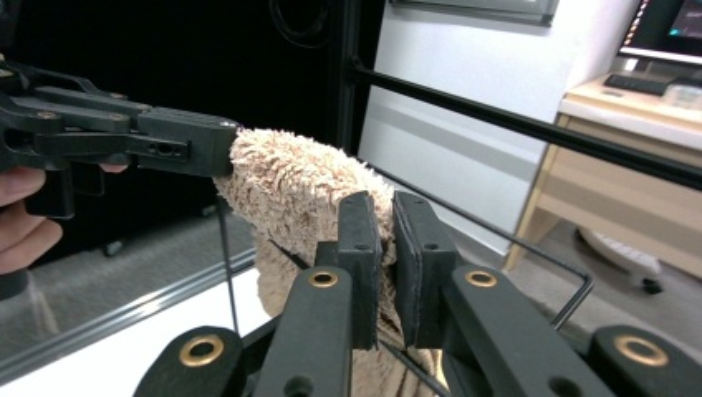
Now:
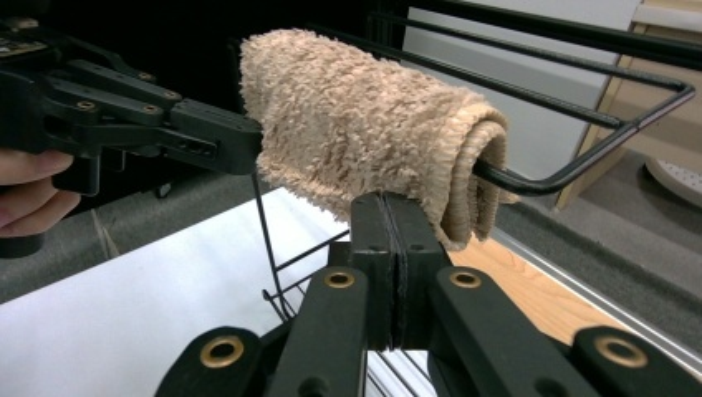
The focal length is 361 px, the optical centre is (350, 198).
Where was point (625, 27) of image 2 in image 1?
[551, 117]
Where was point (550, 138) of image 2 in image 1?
[496, 205]
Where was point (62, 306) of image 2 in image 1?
out of view
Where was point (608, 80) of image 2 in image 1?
[543, 157]
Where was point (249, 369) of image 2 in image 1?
on the gripper
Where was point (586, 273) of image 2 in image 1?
hidden
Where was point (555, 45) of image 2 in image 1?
[497, 124]
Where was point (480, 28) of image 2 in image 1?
[433, 104]
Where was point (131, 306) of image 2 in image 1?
out of view
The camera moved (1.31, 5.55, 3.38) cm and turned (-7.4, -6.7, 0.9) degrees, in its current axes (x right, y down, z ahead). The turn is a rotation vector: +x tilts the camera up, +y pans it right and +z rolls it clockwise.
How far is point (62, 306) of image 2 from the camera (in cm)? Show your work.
Match in image 1: out of view, so can't triangulate
Estimated depth ~ 37.1 cm
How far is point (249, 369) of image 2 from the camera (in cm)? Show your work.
Match in image 1: it moves with the camera, so can't triangulate
Estimated depth ~ 5.0 cm
